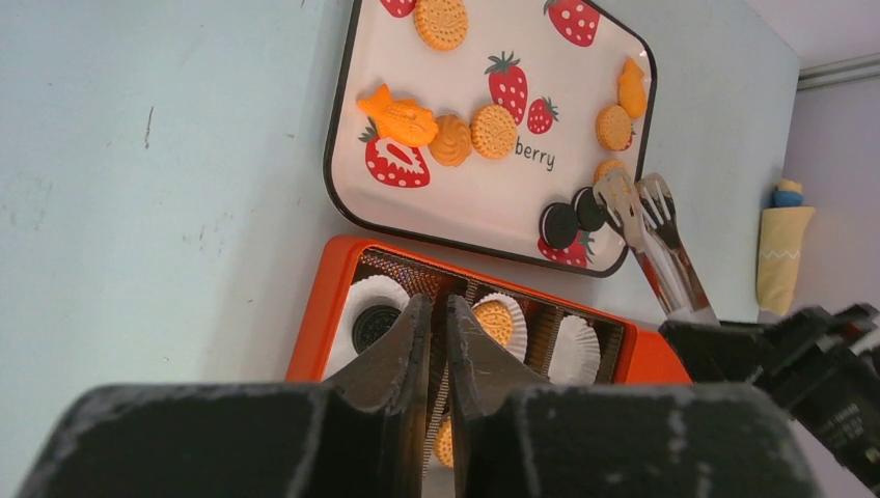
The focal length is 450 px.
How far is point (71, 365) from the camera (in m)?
0.255
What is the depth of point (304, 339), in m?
0.311
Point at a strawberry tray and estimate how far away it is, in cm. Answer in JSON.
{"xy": [535, 62], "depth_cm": 42.1}
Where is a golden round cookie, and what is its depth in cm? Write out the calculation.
Pixel: (493, 125)
Edges: (494, 105), (494, 159)
Size in pixels = 159 - 105 = 54 px
True size ≈ 4.6 cm
Depth = focal length * true size / size in pixels = 450 * 4.6 / 54 = 38.3 cm
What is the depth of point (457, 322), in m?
0.114
